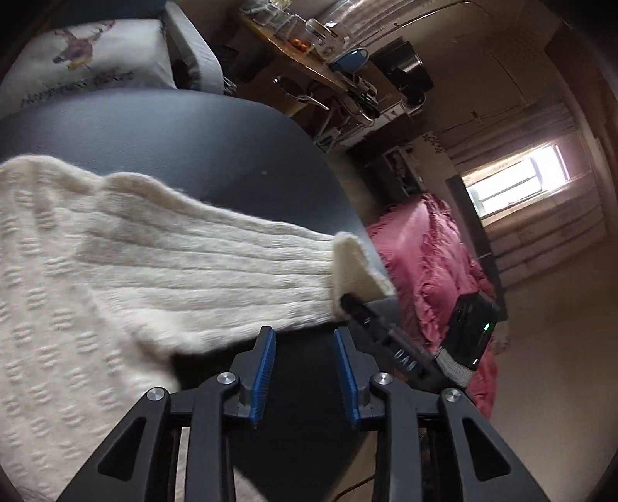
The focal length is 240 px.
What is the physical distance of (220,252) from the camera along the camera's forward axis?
0.21 meters

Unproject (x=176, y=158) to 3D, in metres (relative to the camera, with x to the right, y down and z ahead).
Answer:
(-0.134, -0.114, 0.203)

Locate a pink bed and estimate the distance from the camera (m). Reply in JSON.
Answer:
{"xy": [429, 270], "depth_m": 0.875}

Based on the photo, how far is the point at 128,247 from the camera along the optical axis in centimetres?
14.4

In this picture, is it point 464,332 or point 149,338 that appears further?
point 464,332

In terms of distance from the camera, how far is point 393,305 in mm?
442

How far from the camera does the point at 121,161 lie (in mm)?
156

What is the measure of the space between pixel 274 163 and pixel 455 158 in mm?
2482

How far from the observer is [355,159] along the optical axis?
7.327 ft

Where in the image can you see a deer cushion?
(89, 58)

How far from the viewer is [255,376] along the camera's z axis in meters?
0.08

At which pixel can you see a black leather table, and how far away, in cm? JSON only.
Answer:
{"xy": [192, 139], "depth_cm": 22.6}

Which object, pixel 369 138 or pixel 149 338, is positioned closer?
pixel 149 338

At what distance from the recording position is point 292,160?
0.36 metres

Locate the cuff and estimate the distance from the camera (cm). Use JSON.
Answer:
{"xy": [357, 266], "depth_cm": 25.5}

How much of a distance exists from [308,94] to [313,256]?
98.8 cm

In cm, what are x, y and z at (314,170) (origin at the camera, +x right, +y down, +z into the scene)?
(1.8, -17.2, 39.7)

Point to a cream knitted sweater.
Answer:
(77, 278)

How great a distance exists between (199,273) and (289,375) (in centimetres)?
13.0

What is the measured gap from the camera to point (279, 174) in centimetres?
31.9

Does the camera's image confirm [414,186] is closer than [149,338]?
No

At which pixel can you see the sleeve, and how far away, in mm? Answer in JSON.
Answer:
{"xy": [216, 270], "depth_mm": 197}

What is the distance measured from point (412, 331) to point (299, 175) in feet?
2.37
